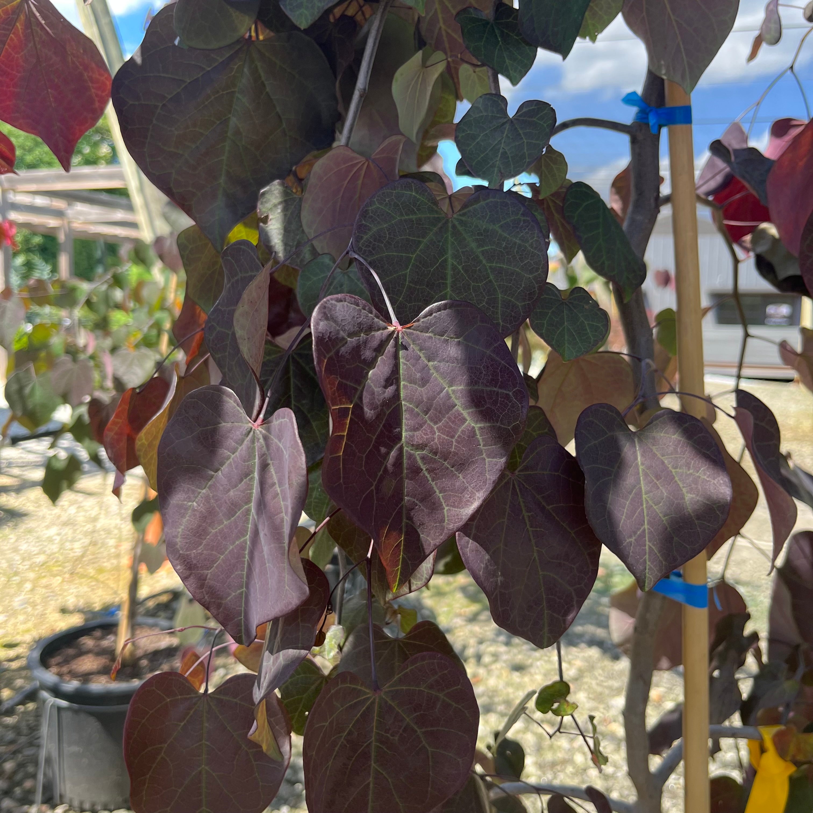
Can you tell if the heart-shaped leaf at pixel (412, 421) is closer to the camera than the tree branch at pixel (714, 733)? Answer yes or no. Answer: yes
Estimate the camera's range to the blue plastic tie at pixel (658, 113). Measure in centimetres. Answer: 62.3 cm
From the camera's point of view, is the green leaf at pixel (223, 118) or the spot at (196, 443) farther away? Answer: the green leaf at pixel (223, 118)
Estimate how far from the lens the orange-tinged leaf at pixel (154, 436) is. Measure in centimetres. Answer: 56.9 cm
